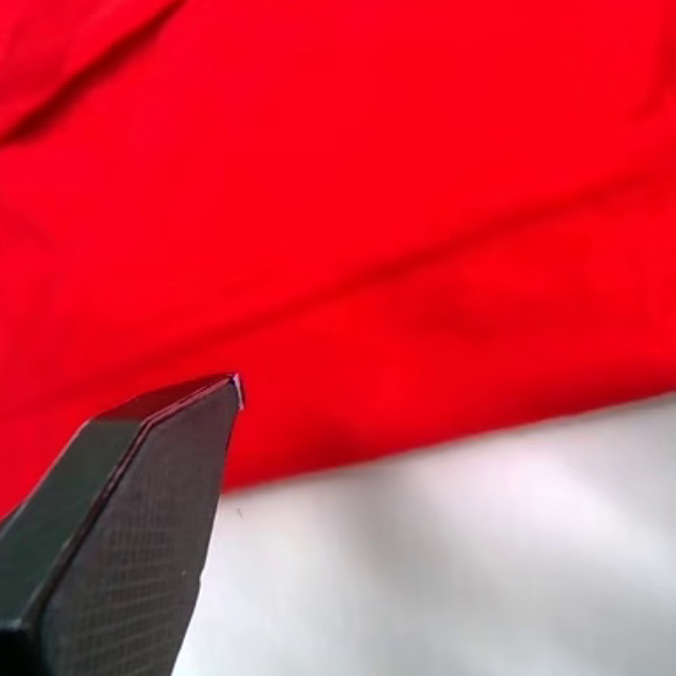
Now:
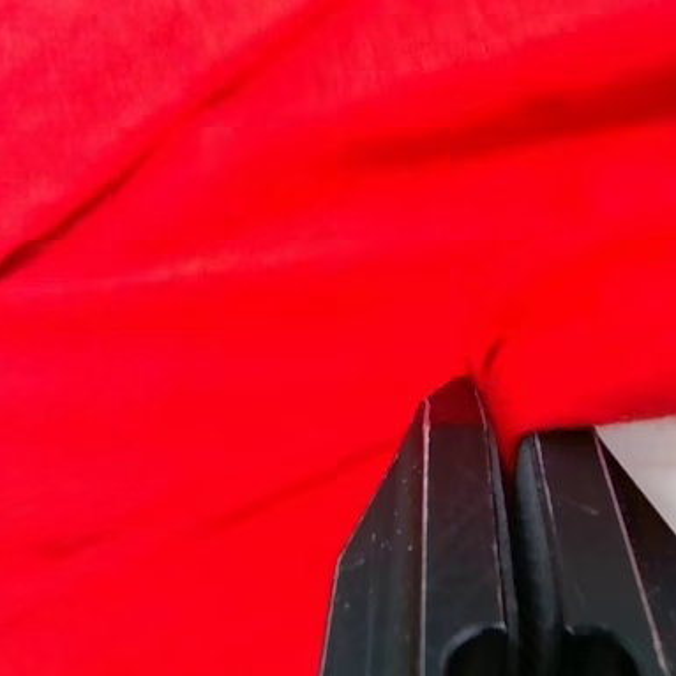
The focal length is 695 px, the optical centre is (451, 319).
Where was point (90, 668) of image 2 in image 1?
[142, 335]
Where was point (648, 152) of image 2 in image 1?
out of view
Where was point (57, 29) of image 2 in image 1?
out of view
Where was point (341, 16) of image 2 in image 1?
out of view
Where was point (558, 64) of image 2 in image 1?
out of view
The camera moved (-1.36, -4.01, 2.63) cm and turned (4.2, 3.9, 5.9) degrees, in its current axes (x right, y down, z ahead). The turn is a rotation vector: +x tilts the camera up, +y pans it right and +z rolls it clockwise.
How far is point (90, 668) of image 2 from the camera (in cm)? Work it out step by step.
In image 1: (142, 335)
Lens distortion: small
Corrected for the turn = (142, 335) rotated by (-4.2, -3.9, -5.9) degrees = (88, 423)
Parallax in y = 423 - 668 = -245 px
Pixels from centre = 423 - 319 = 104 px
Depth = (focal length * move down - pixels from centre * move ahead) / parallax = (695 * (-4.01) - 104 * 2.63) / (-245) = (-2786.95 - 273.52) / (-245) = -3060.47 / (-245) = 12.5 cm
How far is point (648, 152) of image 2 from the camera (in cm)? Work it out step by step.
In image 1: out of view, so can't triangulate
Estimated depth ≈ 8.9 cm
